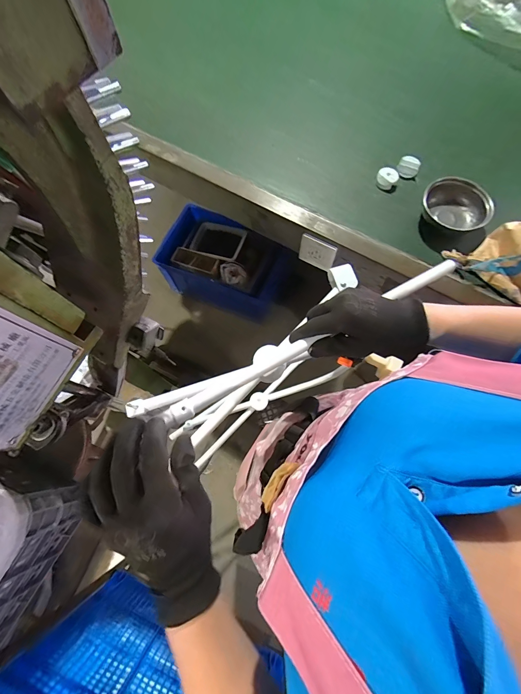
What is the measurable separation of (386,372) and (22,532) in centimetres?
73.5

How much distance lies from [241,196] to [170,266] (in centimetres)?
78.6

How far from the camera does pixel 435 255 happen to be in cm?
67.2

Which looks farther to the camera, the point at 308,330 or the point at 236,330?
the point at 236,330

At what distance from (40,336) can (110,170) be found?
9.8 centimetres

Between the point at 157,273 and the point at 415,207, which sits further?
the point at 157,273

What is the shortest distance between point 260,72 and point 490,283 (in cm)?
141.0

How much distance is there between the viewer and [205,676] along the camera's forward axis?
255mm

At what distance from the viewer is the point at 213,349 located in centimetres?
170.6

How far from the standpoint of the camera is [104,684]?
713mm

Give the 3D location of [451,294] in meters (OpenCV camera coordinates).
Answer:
(0.399, -0.109, 0.633)

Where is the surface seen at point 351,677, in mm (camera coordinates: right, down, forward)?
(46, 166, 152)

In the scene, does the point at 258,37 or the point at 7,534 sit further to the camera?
the point at 258,37

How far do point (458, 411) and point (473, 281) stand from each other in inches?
22.41

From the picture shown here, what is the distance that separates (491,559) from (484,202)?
2.467ft

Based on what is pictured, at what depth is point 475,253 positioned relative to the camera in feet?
2.14

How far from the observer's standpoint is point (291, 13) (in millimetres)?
1054

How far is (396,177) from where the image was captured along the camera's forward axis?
2.429 feet

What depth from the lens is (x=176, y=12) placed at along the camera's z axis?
1331 millimetres

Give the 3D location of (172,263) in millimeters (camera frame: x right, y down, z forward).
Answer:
(-413, -391, 1424)

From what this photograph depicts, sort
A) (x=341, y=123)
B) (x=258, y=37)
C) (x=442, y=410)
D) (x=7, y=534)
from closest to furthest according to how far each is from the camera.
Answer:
(x=442, y=410) < (x=7, y=534) < (x=341, y=123) < (x=258, y=37)

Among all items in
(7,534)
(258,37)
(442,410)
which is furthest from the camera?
(258,37)

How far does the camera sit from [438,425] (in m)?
0.21
